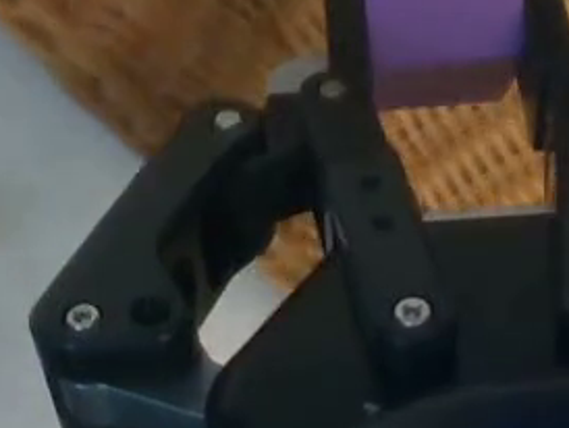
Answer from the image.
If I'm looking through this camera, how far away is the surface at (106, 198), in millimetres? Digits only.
385
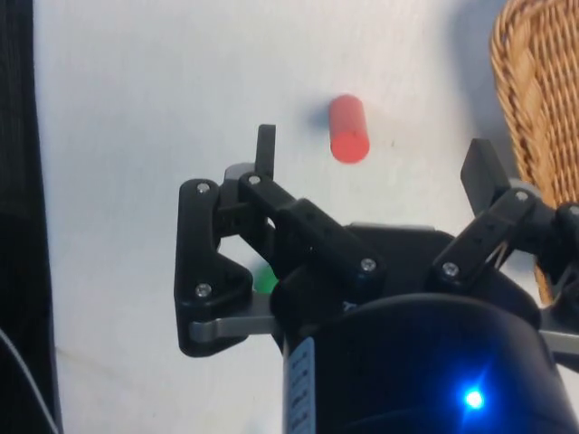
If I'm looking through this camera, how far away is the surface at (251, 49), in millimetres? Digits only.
422
